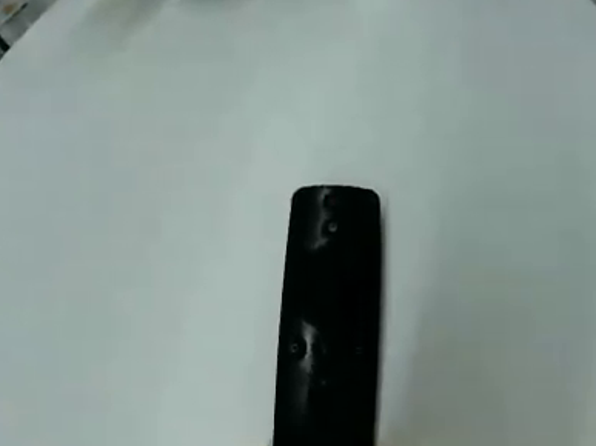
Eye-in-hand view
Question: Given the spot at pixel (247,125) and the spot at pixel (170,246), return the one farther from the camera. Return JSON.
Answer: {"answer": "spot at pixel (247,125)"}

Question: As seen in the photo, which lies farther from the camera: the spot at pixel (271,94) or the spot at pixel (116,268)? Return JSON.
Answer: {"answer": "spot at pixel (271,94)"}

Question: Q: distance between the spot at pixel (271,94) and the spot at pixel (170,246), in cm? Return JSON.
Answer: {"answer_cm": 10.5}

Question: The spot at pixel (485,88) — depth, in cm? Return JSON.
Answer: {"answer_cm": 17.6}

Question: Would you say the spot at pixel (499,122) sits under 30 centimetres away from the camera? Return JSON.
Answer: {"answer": true}

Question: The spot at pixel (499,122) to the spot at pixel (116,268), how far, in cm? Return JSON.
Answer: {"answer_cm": 23.3}

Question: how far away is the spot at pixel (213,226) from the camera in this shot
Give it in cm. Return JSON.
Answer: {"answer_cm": 15.6}

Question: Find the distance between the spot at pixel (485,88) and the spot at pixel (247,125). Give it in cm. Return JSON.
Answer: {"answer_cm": 15.2}

